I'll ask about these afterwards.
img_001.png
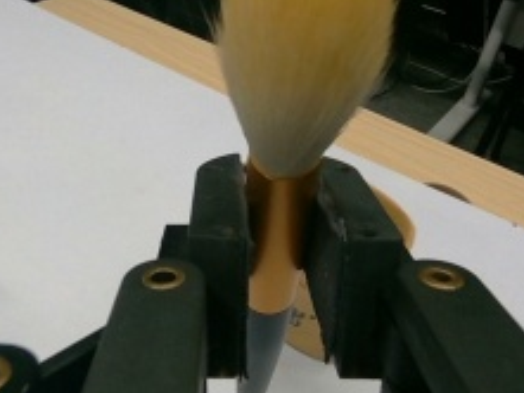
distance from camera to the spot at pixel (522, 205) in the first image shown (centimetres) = 43
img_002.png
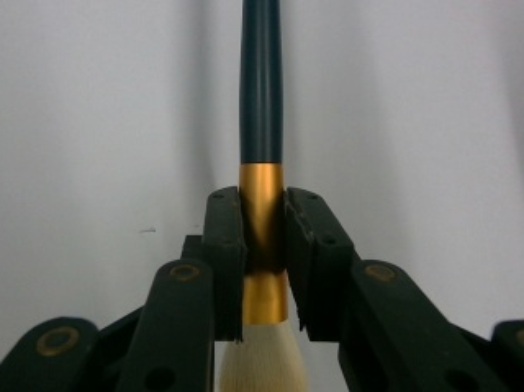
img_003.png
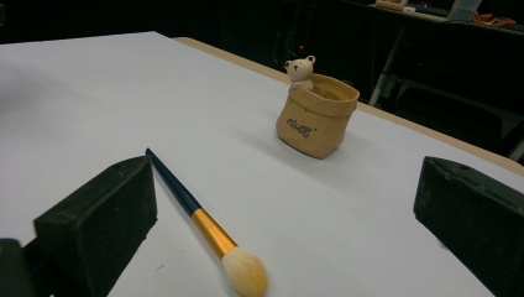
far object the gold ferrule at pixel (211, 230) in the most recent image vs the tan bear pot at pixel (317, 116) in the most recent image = tan bear pot
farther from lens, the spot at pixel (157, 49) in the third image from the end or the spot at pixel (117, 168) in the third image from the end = spot at pixel (157, 49) in the third image from the end
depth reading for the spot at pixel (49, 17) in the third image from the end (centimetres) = 56
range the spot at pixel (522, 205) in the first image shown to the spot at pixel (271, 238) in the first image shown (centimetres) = 39
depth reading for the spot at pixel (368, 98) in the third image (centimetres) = 200
